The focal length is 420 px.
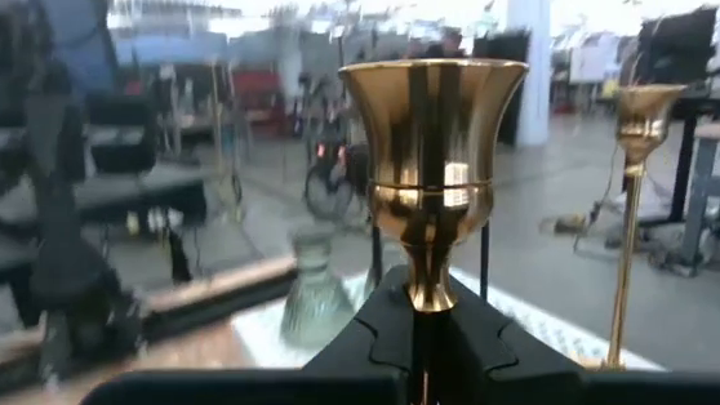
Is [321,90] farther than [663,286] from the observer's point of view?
Yes

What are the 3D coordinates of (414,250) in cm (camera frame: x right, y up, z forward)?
(1.1, -1.0, 8.4)

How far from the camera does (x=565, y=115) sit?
17.500 ft

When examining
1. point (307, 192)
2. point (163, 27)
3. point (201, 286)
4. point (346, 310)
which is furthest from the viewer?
point (163, 27)

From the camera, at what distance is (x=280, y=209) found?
422.2 centimetres

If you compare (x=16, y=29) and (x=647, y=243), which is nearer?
(x=16, y=29)

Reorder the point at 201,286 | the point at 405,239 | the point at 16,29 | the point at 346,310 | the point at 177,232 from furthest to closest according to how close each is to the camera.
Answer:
the point at 177,232 → the point at 201,286 → the point at 346,310 → the point at 16,29 → the point at 405,239

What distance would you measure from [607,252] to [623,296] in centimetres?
297.2

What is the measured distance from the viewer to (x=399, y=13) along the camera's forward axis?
504.8 cm

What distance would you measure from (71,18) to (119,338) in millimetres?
627

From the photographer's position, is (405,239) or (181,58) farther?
(181,58)

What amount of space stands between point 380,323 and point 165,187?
1.095 meters

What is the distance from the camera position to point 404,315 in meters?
0.075

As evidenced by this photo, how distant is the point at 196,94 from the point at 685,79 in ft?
15.362

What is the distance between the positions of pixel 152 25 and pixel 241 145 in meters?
1.560

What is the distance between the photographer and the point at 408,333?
0.068m

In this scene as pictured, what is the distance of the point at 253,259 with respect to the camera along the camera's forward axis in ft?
10.015

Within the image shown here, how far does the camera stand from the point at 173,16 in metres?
4.706

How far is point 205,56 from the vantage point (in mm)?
4889

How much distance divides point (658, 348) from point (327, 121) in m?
4.248

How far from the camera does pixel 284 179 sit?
200.90 inches

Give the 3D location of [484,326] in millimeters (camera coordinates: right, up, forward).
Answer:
(21, -21, 69)

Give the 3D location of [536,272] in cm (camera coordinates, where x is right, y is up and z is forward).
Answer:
(110.8, -44.2, 258.0)
